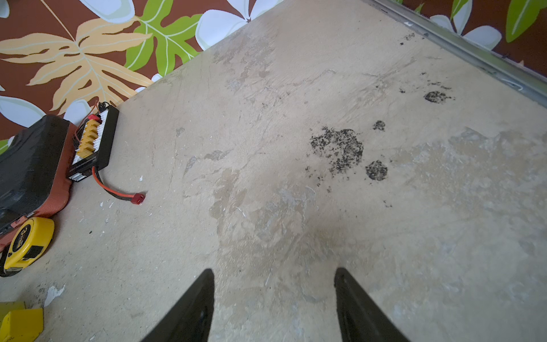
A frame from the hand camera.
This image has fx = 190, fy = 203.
Say which is nearer to the lens: the spot at (360,144) or the mottled table near (295,118).
A. the mottled table near (295,118)
B. the spot at (360,144)
Answer: B
Of the spot at (323,196) and the spot at (84,246), which lies nearer to the camera?
A. the spot at (323,196)
B. the spot at (84,246)
Answer: A
Please determine how far apart the spot at (84,246) and the mottled table near (295,118) are.
A. 24.2 inches
B. 12.8 inches
Answer: B
